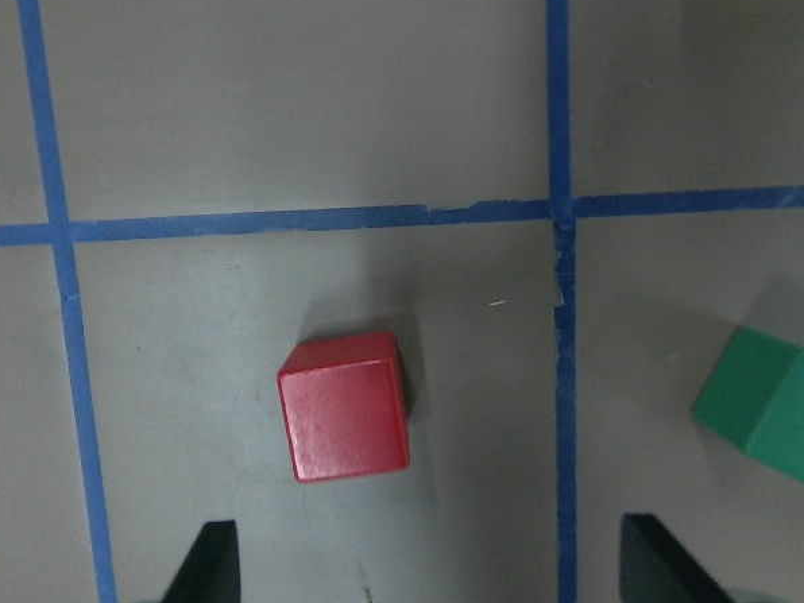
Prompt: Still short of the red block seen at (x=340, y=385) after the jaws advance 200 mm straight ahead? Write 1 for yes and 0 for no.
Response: 0

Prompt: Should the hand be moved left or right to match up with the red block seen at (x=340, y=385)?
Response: Left

